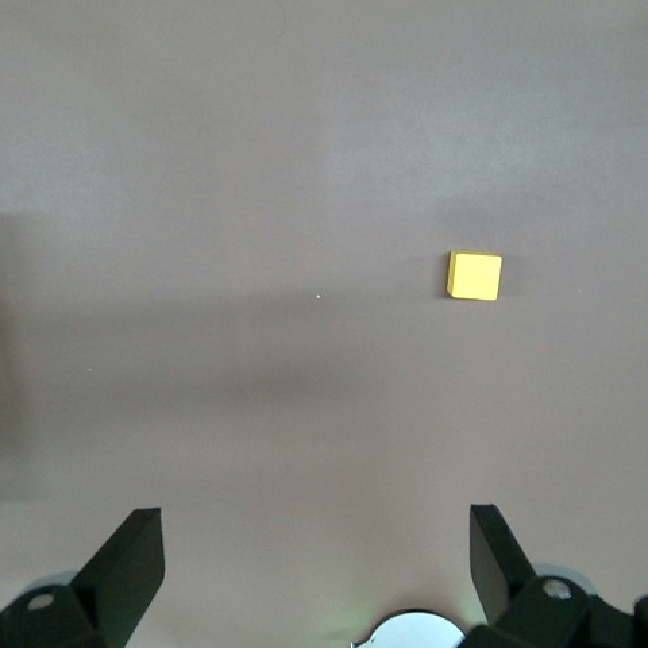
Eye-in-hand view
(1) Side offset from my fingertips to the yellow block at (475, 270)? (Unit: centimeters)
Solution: Right by 15.0 cm
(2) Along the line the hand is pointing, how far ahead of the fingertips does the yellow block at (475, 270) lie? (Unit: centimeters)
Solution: 41.7 cm
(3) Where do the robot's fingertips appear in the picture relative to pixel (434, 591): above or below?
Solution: Above
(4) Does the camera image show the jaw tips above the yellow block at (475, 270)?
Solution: No
